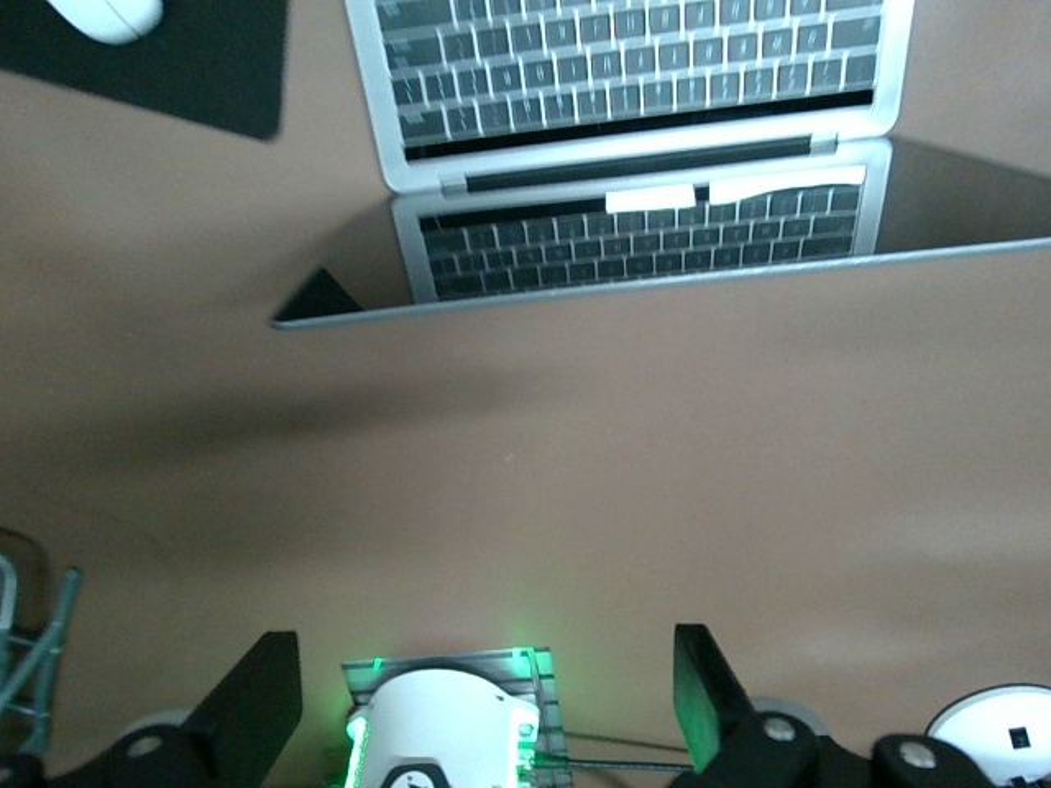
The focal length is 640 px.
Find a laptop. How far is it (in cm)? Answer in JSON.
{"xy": [575, 146], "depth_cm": 37.5}
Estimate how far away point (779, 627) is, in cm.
56.2
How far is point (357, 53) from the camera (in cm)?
35.4
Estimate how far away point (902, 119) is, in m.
0.370
